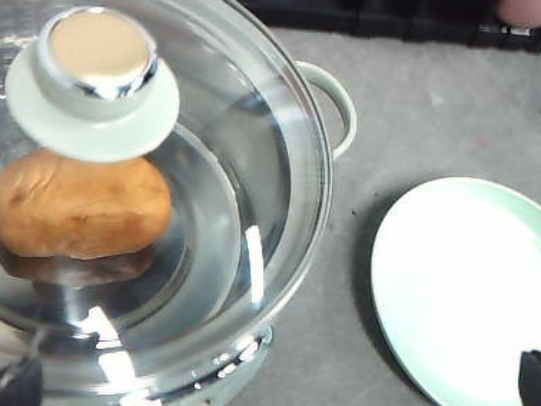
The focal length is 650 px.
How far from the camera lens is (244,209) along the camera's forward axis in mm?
401

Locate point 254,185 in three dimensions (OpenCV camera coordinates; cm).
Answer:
(-1.0, -1.1, 39.1)

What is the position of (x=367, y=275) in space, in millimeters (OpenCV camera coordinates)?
(72, 54, 479)

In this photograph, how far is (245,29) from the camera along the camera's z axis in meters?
0.38

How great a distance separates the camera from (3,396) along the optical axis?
9.3 centimetres

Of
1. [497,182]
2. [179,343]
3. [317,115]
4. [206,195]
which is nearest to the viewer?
[179,343]

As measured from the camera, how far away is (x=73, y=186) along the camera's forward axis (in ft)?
1.10

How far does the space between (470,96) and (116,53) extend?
1.397 feet

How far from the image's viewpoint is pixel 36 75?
10.65 inches

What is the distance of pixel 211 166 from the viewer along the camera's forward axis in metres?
0.43

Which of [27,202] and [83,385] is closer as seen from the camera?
[83,385]

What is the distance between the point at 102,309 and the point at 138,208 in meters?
0.07

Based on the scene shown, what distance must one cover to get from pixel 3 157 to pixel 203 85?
4.97 inches

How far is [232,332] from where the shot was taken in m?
0.28

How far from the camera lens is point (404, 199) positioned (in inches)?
19.40

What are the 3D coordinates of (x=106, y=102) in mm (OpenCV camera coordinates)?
(-65, -40, 260)

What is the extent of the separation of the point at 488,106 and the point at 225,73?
1.055ft

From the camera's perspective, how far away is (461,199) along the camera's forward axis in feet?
1.71

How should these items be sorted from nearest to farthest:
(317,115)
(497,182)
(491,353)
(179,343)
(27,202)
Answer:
1. (179,343)
2. (27,202)
3. (317,115)
4. (491,353)
5. (497,182)

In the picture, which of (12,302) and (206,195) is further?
(206,195)

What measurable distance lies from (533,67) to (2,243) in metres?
0.53

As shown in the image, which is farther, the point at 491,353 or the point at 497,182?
the point at 497,182

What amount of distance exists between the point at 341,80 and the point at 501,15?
0.584 feet
